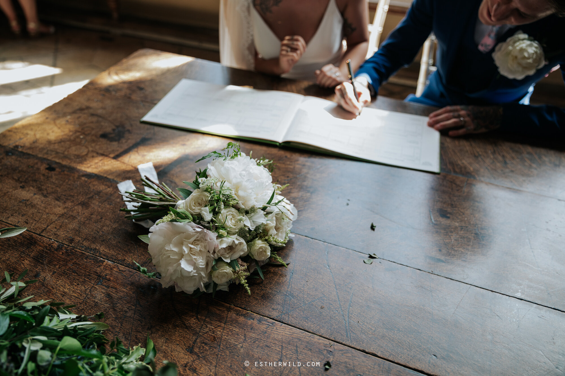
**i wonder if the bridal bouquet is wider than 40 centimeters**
No.

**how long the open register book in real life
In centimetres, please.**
Around 72.0 centimeters.

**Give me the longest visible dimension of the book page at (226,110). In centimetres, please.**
Around 37.2 centimeters.

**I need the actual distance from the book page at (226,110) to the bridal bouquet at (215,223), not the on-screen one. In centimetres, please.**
Around 48.1 centimeters.

